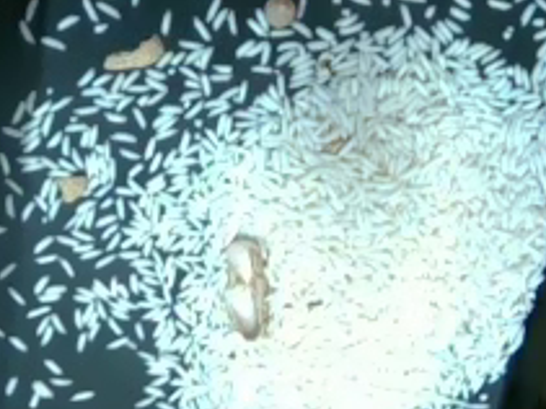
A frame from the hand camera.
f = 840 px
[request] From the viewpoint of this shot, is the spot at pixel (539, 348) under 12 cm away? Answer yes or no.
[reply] no
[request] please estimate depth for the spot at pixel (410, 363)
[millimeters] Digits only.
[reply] 270
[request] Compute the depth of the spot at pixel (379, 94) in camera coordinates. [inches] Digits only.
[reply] 9.4
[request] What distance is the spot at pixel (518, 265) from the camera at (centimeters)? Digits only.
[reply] 26.5
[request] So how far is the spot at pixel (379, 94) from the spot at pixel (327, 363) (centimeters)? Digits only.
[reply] 8.3
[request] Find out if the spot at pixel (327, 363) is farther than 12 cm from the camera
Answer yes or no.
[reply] yes
